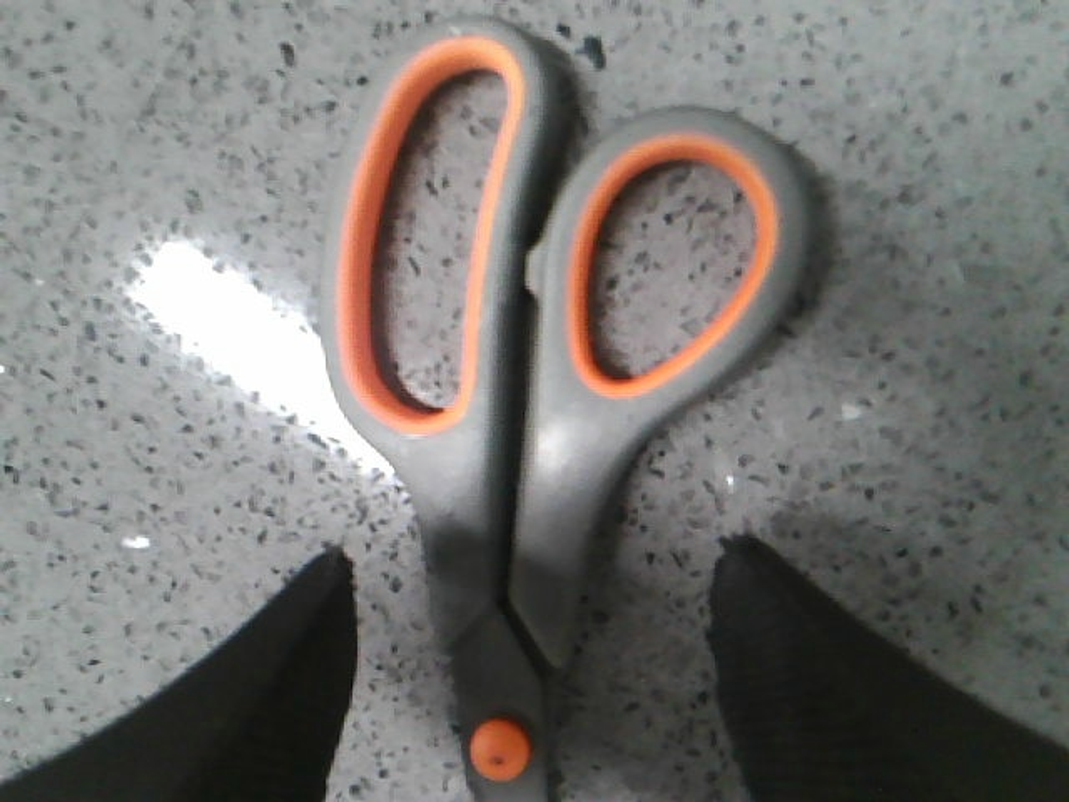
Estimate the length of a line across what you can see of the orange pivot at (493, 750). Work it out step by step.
True size ≈ 1.1 cm
Opposite edges: (470, 750), (531, 750)
Size in the image = 531 - 470 = 61 px
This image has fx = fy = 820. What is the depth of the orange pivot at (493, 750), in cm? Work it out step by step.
Distance = focal length * true size / size in the image = 820 * 1.1 / 61 = 14.8 cm
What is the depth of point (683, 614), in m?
0.14
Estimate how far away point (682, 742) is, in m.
0.14
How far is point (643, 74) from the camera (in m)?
0.14
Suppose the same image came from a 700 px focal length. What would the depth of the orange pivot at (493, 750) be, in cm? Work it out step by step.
Distance = focal length * true size / size in the image = 700 * 1.1 / 61 = 12.6 cm
